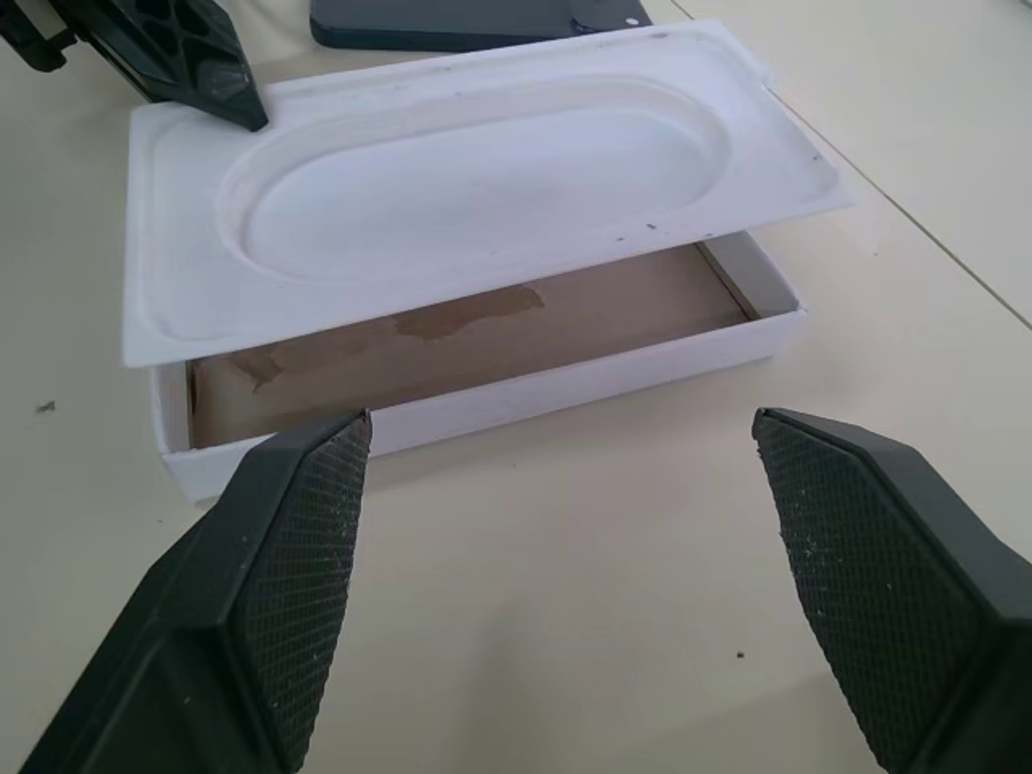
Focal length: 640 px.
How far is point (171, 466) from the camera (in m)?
0.153
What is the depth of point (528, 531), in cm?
16.4
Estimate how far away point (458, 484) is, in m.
0.172
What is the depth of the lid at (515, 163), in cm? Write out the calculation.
Actual size ≈ 19.2 cm
Opposite edges: (127, 241), (782, 110)
Apparent size = sqrt((782 - 127)^2 + (241 - 110)^2) = 668 px
Depth = focal length * actual size / apparent size = 640 * 19.2 / 668 = 18.4 cm
